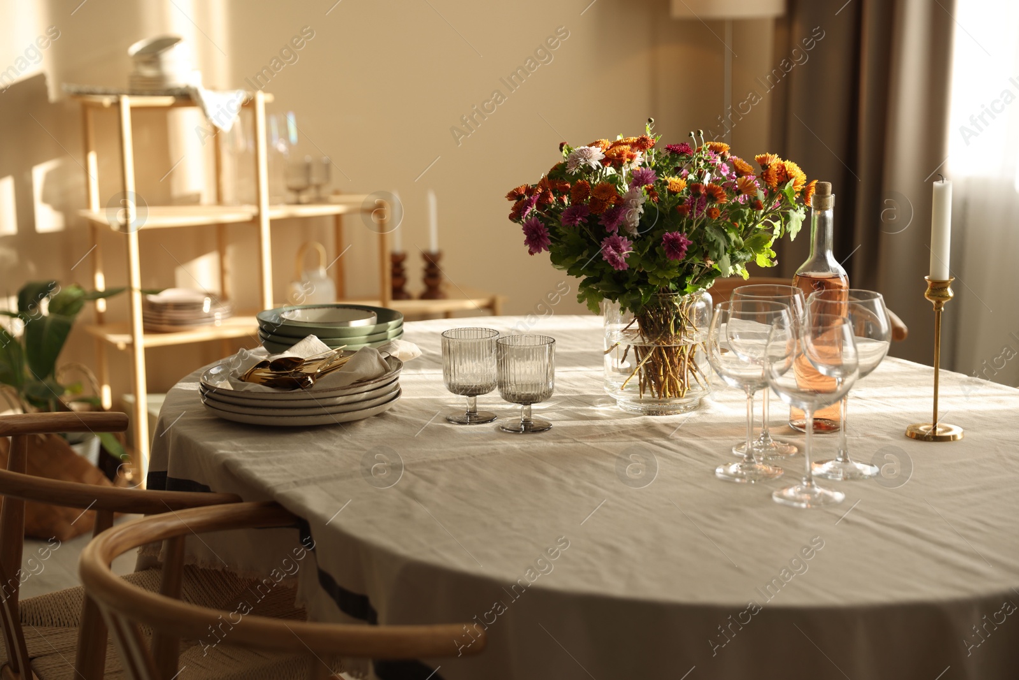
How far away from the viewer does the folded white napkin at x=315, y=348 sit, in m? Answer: 2.13
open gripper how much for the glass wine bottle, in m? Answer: 0.07
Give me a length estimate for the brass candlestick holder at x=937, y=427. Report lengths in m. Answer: 0.19
